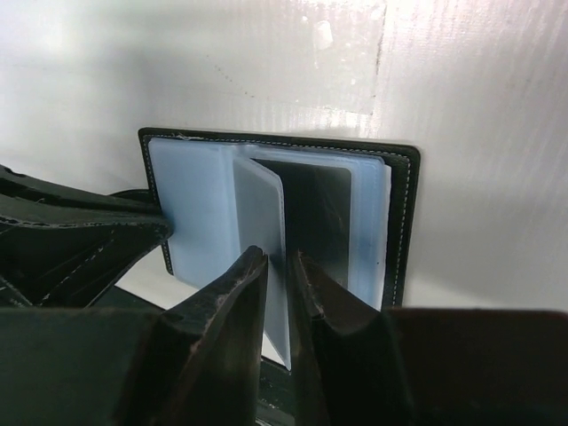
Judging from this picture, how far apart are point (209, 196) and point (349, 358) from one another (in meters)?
0.162

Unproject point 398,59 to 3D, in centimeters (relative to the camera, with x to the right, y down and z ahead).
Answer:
(4.5, -5.8, 13.3)

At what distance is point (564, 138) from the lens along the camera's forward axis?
11.9cm

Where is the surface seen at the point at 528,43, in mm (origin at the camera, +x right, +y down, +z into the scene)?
(81, -55, 114)

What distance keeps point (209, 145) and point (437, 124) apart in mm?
108

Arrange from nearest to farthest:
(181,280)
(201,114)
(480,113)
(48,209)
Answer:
(480,113), (48,209), (201,114), (181,280)

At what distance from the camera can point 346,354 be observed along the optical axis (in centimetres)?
4.1

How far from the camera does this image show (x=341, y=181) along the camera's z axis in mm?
151

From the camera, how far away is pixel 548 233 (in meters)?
0.131

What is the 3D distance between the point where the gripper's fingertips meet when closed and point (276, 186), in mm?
29

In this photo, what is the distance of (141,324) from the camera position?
0.105ft

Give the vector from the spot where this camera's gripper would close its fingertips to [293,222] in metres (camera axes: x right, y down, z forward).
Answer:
(0.008, -0.013, 0.022)

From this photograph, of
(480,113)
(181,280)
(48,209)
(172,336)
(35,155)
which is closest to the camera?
(172,336)

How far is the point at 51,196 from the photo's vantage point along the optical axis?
0.171m

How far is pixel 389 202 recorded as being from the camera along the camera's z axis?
14.8 centimetres

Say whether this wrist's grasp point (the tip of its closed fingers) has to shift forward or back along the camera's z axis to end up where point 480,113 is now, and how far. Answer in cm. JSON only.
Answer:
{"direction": "back", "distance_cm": 2.2}

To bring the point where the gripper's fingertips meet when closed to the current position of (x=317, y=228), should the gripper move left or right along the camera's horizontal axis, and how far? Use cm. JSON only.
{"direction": "right", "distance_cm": 1.9}

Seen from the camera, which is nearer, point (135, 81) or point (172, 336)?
point (172, 336)

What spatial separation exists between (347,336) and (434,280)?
13.5cm

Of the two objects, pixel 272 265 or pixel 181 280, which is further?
pixel 181 280

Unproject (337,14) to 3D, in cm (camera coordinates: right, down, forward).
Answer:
(2.2, -7.7, 13.7)

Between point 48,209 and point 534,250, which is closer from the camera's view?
point 534,250

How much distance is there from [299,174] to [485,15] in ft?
0.294

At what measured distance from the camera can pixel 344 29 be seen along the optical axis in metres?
0.138

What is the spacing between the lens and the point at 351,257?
0.162 metres

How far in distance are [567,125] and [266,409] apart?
250 millimetres

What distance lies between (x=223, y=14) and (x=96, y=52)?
93 millimetres
